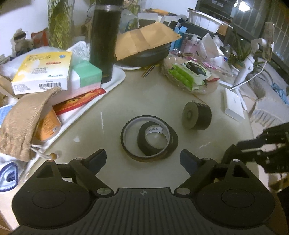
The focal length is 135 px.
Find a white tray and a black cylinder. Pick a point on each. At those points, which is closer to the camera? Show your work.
White tray: at (116, 81), depth ≈ 32.4 cm
Black cylinder: at (197, 118), depth ≈ 24.6 cm
Comparison: 24.6 < 32.4
Answer: black cylinder
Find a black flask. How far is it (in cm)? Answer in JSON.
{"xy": [105, 41], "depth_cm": 25.9}
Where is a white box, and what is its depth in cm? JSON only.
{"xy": [233, 107], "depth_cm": 36.7}
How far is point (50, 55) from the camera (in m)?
0.204
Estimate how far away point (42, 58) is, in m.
0.190
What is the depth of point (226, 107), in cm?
36.4
